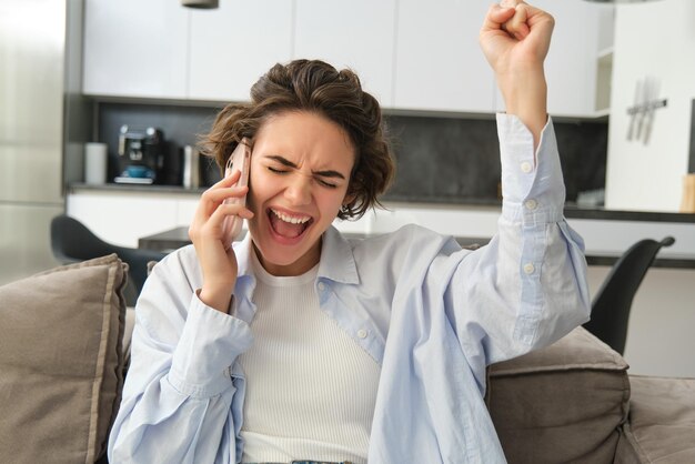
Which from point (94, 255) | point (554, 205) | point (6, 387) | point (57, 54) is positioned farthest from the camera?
point (57, 54)

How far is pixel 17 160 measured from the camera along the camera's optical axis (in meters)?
5.17

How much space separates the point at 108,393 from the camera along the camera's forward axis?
152 cm

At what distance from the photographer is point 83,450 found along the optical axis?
57.7 inches

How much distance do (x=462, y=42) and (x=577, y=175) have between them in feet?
4.40

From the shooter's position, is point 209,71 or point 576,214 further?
point 209,71

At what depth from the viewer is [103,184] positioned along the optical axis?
17.3ft

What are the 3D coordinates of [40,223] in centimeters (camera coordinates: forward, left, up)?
(525, 190, 5)

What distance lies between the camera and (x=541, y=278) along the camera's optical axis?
115 centimetres

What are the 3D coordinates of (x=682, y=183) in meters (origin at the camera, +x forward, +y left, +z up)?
(4.27, -1.69, 0.24)

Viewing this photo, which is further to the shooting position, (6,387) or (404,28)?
(404,28)

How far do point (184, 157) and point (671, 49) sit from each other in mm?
3188

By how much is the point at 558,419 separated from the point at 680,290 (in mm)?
1702

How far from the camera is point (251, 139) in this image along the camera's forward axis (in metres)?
1.45

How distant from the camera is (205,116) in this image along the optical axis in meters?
5.83

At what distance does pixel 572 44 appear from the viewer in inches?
209

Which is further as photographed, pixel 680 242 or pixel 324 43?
pixel 324 43

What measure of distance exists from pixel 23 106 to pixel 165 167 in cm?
105

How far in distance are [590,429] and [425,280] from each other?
0.42 m

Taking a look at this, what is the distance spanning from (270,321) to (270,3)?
424cm

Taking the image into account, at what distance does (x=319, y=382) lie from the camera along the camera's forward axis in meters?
1.35

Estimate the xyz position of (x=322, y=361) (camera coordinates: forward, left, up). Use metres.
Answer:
(1.36, 0.04, -0.21)

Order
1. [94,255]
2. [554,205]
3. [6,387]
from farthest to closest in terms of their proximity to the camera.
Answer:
[94,255], [6,387], [554,205]
